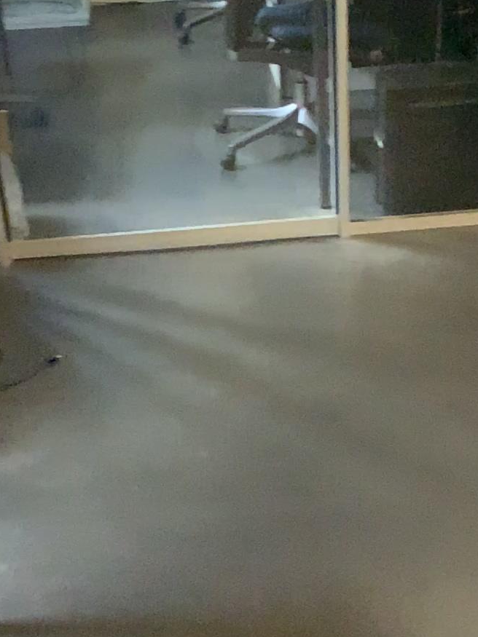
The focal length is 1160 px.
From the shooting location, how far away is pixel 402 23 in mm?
4126

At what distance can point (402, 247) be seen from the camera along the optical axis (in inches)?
133

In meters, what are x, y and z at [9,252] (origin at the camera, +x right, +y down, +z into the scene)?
(-0.67, -0.19, 3.39)

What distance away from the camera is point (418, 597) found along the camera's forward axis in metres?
2.08

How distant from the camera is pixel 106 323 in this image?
3.06 metres

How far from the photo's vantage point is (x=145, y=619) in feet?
6.81

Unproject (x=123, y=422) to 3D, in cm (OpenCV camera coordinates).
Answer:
(-26, 23, 265)

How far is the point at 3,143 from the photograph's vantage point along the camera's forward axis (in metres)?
3.92

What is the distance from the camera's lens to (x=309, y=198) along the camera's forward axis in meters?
3.72

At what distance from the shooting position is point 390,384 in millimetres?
2716

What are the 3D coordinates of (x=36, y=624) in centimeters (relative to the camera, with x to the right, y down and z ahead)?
(-36, 54, 208)

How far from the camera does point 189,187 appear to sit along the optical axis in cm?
389
